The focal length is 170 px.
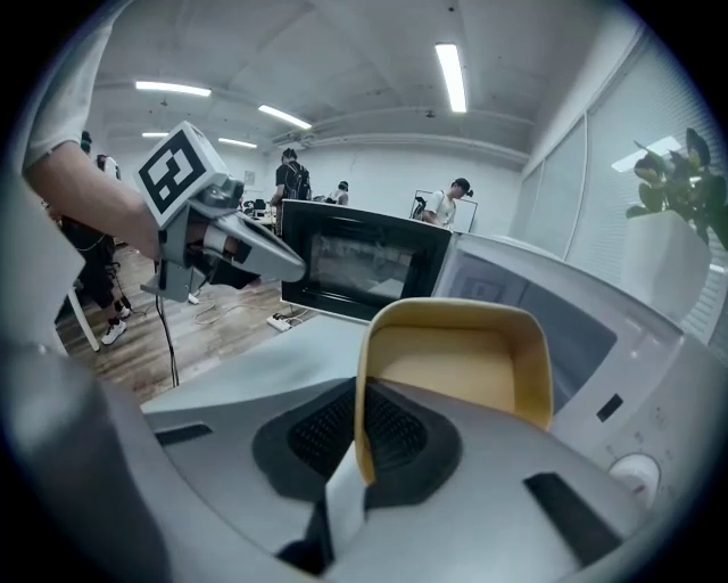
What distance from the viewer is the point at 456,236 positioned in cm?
29.6

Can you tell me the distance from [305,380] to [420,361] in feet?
0.625

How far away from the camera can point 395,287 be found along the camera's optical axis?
37.6 centimetres

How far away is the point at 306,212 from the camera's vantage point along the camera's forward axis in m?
0.317

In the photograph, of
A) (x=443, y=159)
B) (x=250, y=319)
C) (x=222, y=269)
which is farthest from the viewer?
(x=443, y=159)

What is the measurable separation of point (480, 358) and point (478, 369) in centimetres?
1.1

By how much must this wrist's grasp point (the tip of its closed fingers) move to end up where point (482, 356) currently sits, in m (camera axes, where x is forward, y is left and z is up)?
(0.032, -0.118, -0.009)

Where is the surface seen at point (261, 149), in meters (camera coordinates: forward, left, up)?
(4.381, 3.649, 4.941)

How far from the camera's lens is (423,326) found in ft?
0.456

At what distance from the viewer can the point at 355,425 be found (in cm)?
9.1

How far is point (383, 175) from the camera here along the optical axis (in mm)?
3383

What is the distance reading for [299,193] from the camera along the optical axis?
6.136 feet

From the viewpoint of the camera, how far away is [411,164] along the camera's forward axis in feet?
10.092

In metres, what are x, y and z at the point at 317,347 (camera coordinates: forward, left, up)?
(0.309, 0.091, -0.107)

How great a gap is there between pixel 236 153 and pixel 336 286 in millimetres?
7185

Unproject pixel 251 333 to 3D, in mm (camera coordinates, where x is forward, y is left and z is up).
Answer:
(1244, 942, -343)

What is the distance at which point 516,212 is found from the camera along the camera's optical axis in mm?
2314

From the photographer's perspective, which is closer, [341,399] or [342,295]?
[341,399]

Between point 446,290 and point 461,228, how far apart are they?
325.2 centimetres

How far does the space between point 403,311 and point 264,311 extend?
1756 mm

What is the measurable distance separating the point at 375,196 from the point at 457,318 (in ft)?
13.327

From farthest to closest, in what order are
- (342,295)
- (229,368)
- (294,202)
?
(342,295) > (294,202) > (229,368)

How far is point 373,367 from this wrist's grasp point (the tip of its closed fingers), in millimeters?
27

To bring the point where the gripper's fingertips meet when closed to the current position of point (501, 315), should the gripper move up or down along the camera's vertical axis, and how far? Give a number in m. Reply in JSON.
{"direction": "up", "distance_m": 0.031}

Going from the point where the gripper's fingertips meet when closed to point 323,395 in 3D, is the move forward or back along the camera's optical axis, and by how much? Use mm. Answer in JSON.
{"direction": "back", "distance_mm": 28}

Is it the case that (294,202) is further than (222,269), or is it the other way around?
(294,202)

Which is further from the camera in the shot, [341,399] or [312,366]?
[312,366]
